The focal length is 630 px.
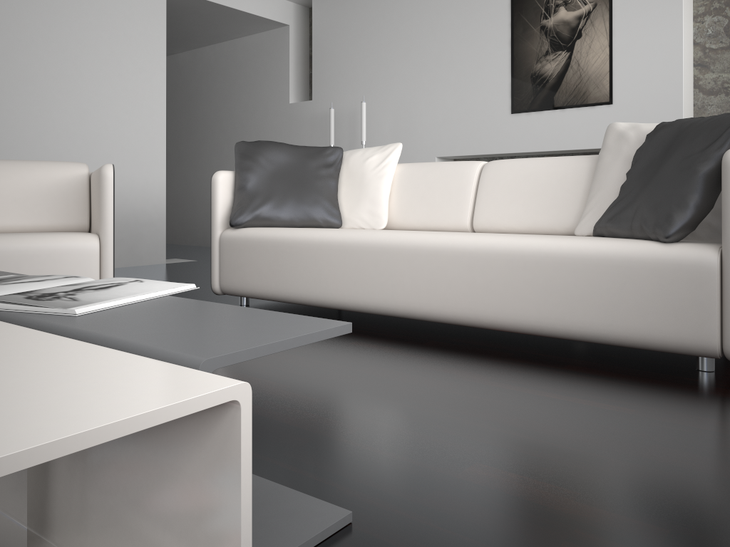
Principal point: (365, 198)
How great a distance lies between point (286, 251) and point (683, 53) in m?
2.92

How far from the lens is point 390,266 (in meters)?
2.42

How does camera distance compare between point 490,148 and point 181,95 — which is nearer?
point 490,148

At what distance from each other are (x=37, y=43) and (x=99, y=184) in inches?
96.2

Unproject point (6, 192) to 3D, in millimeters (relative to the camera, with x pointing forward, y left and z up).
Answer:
(2828, 1617, 25)

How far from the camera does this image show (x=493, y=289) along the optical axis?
2163 mm

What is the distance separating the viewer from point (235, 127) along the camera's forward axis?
6.76m

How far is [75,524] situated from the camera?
861 mm

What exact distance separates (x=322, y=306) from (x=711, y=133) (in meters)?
1.58

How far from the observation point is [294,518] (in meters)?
0.97

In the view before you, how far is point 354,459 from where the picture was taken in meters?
1.23

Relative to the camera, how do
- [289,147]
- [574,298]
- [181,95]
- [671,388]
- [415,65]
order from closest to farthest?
1. [671,388]
2. [574,298]
3. [289,147]
4. [415,65]
5. [181,95]

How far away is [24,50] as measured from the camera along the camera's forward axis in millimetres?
4287

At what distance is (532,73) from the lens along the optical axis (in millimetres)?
4630

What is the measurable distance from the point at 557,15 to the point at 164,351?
14.2ft

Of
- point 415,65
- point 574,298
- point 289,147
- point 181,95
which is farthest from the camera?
point 181,95

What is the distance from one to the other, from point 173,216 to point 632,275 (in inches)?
251

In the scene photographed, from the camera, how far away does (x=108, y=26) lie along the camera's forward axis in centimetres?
476

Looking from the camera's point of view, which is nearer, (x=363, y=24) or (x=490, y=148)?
(x=490, y=148)

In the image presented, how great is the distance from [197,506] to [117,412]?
0.21 m

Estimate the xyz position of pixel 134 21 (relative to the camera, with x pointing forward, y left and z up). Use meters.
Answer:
(4.93, 1.81, 1.39)

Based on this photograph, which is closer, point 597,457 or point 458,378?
point 597,457

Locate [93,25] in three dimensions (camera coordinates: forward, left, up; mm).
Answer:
(4668, 2017, 1288)
